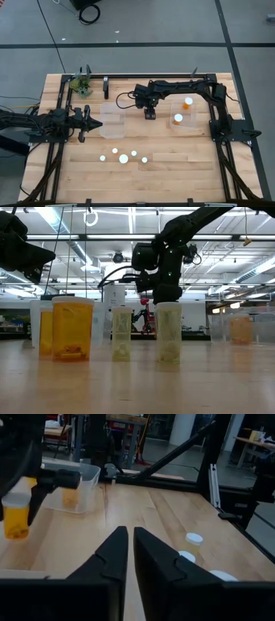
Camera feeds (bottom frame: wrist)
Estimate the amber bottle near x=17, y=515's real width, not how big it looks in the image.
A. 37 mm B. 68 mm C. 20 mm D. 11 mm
A. 37 mm
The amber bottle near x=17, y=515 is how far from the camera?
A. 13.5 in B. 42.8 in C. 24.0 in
A. 13.5 in
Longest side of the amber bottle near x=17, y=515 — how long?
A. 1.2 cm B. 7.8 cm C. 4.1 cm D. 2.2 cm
B. 7.8 cm
